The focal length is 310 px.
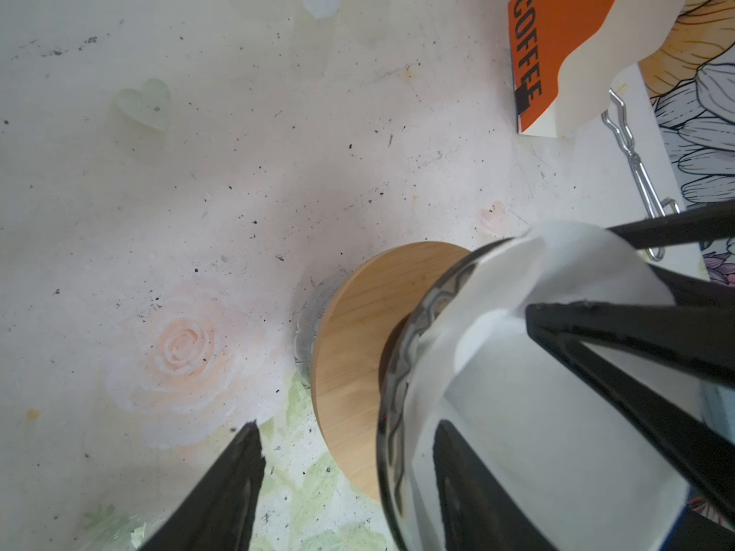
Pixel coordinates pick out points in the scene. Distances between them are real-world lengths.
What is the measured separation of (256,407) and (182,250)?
11.8 centimetres

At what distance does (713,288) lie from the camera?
0.402ft

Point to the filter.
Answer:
(539, 430)

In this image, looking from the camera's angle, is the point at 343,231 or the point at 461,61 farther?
the point at 461,61

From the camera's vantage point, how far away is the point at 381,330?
5.72 inches

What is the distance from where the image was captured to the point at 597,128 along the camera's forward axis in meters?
0.36

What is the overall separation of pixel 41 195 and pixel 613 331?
0.961 feet

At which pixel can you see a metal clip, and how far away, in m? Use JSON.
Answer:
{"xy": [635, 166], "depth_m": 0.380}

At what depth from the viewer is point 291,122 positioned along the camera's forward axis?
23.5 cm

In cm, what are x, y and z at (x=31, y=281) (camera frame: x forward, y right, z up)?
(17.7, -20.6, -0.3)

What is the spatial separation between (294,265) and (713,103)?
557mm

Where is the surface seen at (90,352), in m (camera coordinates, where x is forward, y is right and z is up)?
(0.188, -0.177, -0.046)

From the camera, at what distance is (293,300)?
0.772 ft

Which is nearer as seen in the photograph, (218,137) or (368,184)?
(218,137)

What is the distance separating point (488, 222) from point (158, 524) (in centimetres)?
34.0

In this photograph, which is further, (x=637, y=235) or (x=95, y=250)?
(x=95, y=250)

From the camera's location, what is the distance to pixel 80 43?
0.607 feet

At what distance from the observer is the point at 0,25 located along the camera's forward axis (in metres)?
0.17

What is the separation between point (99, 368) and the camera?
19.0 cm
